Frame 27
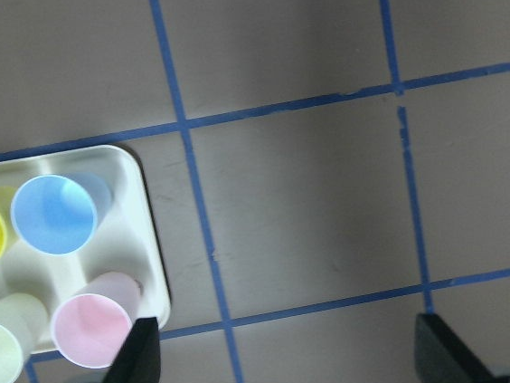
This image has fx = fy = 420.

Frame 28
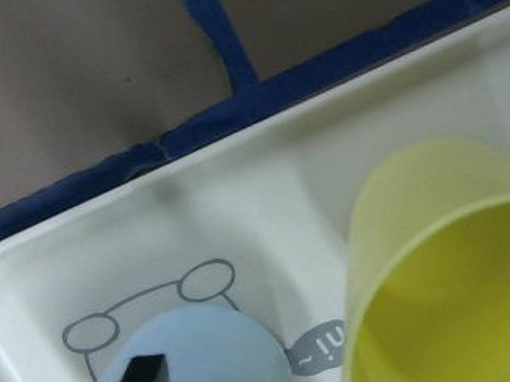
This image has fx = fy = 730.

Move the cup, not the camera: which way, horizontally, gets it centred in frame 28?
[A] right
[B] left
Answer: B
